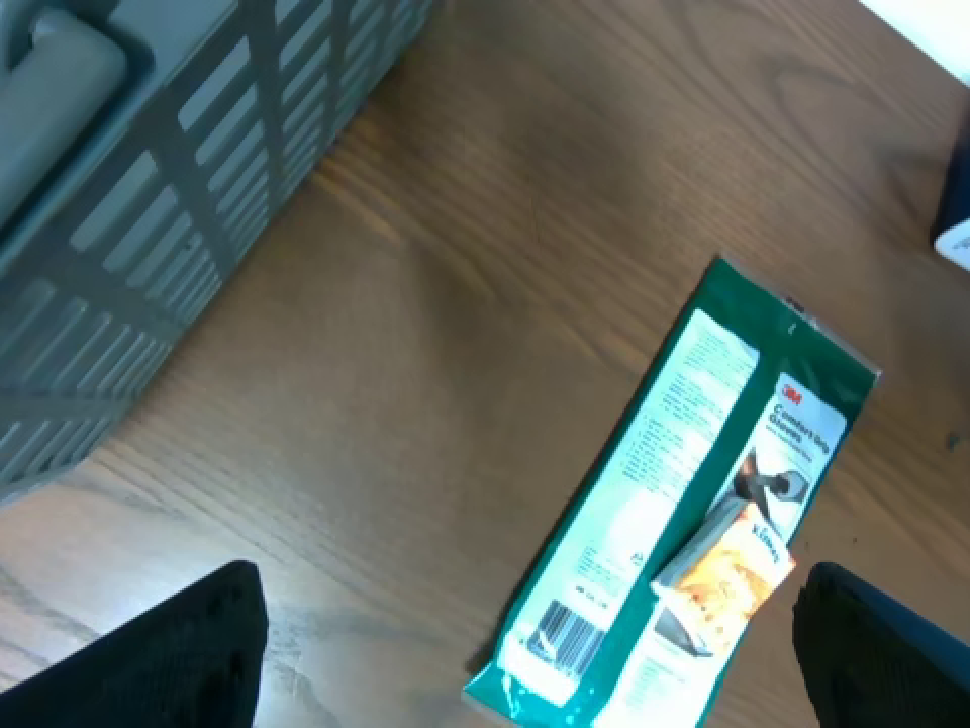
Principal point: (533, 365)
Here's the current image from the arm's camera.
The barcode's position minus the fingertip position, in camera axes x right, y down, z forward, units of inches: what is it? -> [0.7, 4.6, 10.4]
where's the package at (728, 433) relative to the fingertips? xyz in inches, axes x right, y down, z forward -> [4.7, 0.3, 12.1]
